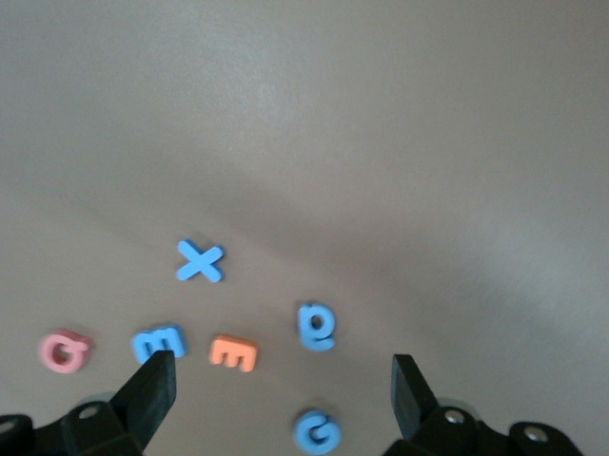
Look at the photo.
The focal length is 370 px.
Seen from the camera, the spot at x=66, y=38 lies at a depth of 9.8 inches.
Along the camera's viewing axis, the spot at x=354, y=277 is 10.2 inches out.
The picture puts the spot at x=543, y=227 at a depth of 9.6 inches.
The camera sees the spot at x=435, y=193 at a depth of 9.6 inches.
